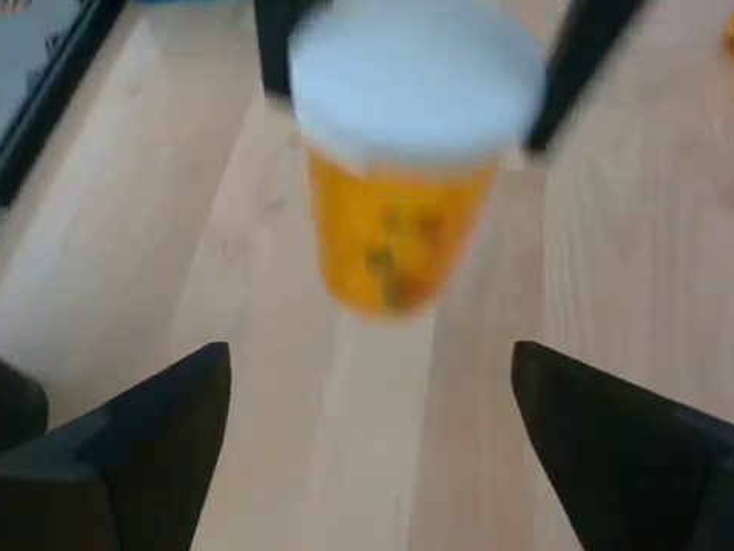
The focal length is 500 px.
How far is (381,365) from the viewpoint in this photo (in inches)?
9.23

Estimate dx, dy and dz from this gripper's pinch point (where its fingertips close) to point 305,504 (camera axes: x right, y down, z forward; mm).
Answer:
(-29, 79, 101)

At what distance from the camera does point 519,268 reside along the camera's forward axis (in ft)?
0.806

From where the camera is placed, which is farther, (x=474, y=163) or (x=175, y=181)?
(x=175, y=181)

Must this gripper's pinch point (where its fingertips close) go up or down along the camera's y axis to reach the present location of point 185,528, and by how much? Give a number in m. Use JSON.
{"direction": "down", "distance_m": 0.023}

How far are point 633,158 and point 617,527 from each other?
0.759 ft

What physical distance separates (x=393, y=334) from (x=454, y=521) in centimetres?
8.4

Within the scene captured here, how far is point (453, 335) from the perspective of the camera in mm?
235

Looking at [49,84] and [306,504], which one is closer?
[306,504]

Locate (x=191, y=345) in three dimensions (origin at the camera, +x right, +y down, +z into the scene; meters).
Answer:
(-0.093, 0.037, 0.255)

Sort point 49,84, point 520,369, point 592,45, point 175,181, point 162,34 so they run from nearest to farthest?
point 592,45
point 520,369
point 175,181
point 49,84
point 162,34

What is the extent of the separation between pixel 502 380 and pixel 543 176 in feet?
0.369

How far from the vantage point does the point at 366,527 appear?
20.4cm

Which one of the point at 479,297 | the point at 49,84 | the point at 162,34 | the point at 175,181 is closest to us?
the point at 479,297

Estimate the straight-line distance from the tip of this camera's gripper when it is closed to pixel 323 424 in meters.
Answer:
0.128

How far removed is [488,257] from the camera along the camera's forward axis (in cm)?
25.1

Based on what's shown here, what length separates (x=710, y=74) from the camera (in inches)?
10.98

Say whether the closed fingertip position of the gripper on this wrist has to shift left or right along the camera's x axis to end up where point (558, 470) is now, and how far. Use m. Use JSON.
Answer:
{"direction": "right", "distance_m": 0.033}

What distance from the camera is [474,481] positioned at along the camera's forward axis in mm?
206

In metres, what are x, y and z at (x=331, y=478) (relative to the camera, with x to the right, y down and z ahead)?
(-0.016, 0.089, 0.215)

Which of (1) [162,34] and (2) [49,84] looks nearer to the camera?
(2) [49,84]

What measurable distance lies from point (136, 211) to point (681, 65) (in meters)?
0.328

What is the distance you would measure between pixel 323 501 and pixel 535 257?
0.492 ft

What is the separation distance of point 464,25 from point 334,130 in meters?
0.036

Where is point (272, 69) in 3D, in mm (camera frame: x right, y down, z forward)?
(-18, -40, 94)

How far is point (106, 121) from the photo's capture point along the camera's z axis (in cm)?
34.9

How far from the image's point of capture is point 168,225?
0.295m
